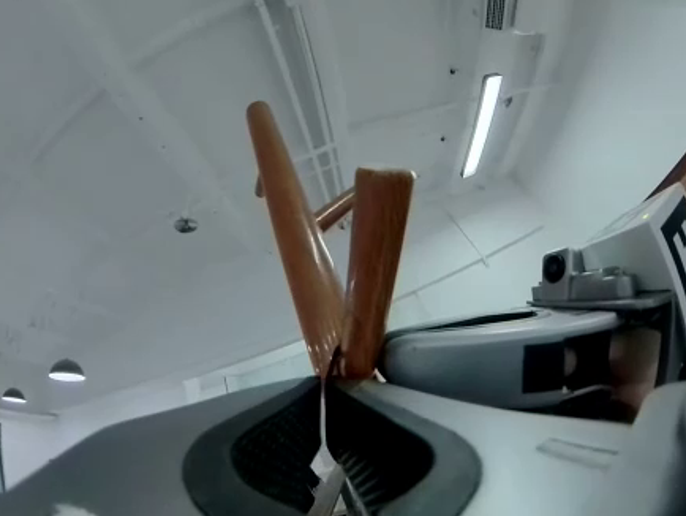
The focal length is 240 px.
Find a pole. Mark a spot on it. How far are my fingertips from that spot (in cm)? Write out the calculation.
Where the fingertips would meet: at (345, 370), depth ≈ 11.0 cm
Pole: at (373, 274), depth ≈ 10.2 cm
Forward = object depth - fingertip depth = 10.2 - 11.0 = -0.8 cm
Right of the fingertips ≈ 1.1 cm
Down from the fingertips ≈ -4.7 cm
Distance = √(forward² + right² + down²) = √((-0.8)² + 1.1² + (-4.7)²) = 4.9 cm
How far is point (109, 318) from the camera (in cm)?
308.6
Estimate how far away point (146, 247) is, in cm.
260.2
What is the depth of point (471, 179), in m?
3.190
